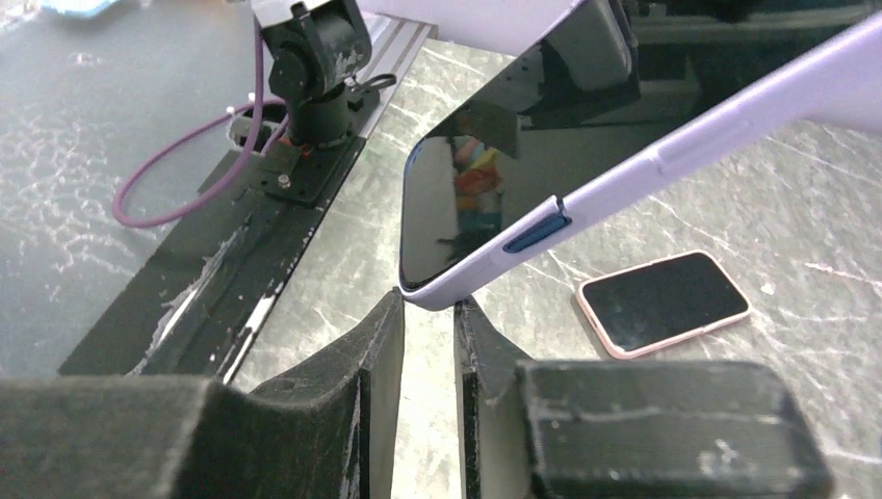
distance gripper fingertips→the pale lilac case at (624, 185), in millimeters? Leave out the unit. 75
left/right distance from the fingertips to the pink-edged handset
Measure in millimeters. 195 right
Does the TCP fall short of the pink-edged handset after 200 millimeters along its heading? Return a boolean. false
